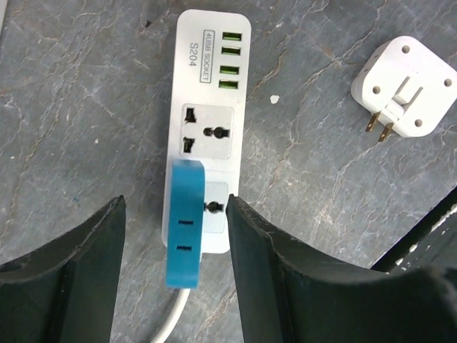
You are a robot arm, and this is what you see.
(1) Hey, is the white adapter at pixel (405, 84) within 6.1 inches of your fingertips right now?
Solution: no
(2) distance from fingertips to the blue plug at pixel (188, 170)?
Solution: Looks like 2 centimeters.
